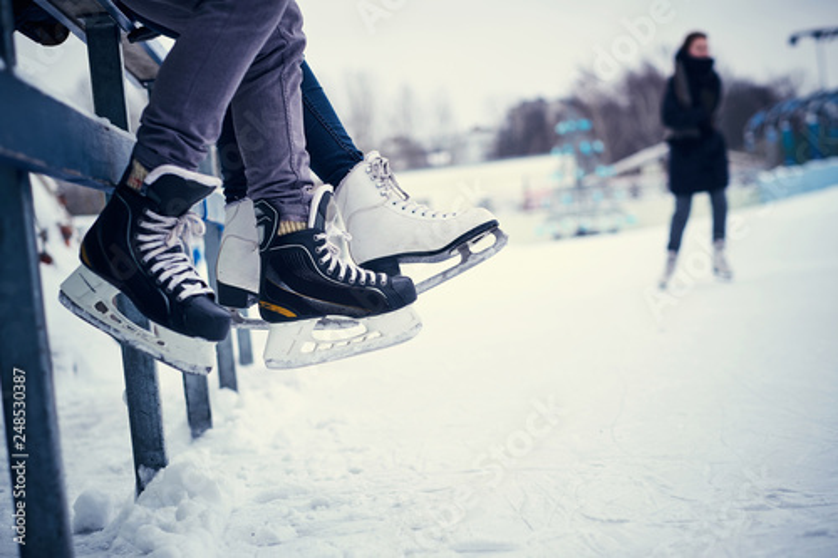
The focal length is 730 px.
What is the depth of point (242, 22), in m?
1.232
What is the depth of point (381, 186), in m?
1.636
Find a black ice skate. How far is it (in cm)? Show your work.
Pixel: (150, 268)
Endpoints: (134, 163), (166, 362)
Size in pixels = √((166 - 134)² + (362 - 163)²) = 202 px
True size ≈ 33.9 cm
Distance from the camera = focal length · true size / size in pixels = 730 · 33.9 / 202 = 122.5 cm
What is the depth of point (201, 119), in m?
1.216
